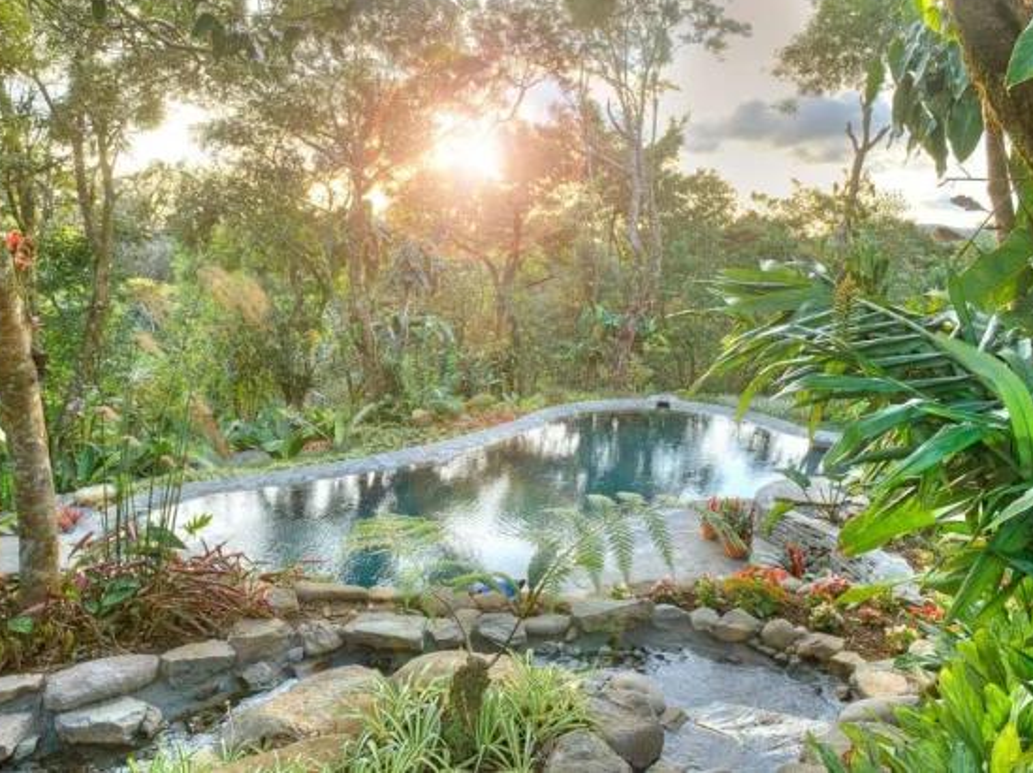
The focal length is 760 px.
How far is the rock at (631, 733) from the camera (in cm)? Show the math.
Edges: (593, 696), (655, 762)
Real size ≈ 34.2 cm
Size in the image = √((655 - 593)² + (762 - 696)²) = 91 px
Depth = focal length · real size / size in the image = 760 · 34.2 / 91 = 285.6 cm
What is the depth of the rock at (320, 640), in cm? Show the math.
Edges: (299, 639), (342, 639)
Real size ≈ 21.9 cm
Size in the image = 342 - 299 = 43 px
Depth = focal length · real size / size in the image = 760 · 21.9 / 43 = 387.1 cm
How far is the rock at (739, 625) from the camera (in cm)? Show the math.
Edges: (712, 625), (762, 625)
Real size ≈ 26.8 cm
Size in the image = 762 - 712 = 50 px
Depth = focal length · real size / size in the image = 760 · 26.8 / 50 = 407.4 cm
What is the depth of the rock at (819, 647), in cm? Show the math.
Edges: (797, 641), (842, 650)
Real size ≈ 23.1 cm
Size in the image = √((842 - 797)² + (650 - 641)²) = 46 px
Depth = focal length · real size / size in the image = 760 · 23.1 / 46 = 381.7 cm
